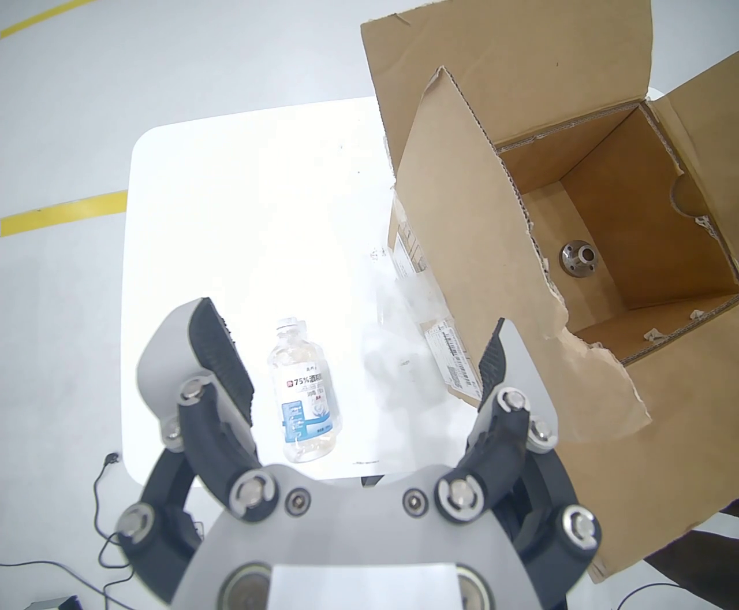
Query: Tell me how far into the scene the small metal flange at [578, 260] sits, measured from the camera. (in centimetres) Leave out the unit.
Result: 39.9
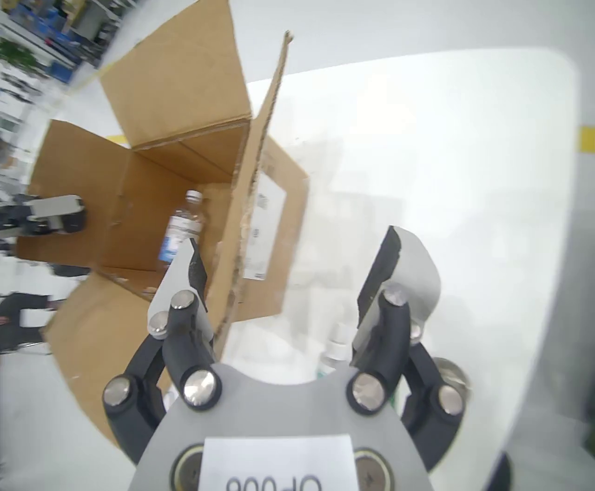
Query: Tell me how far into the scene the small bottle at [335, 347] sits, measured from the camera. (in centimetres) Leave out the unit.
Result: 28.5
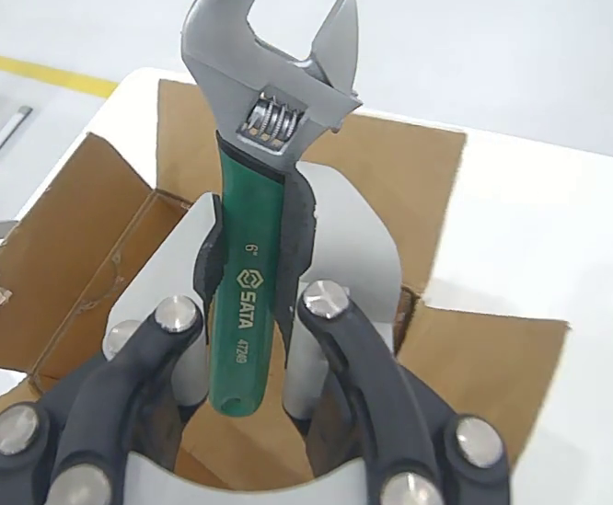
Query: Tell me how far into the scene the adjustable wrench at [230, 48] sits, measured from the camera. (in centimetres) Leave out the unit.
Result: 9.9
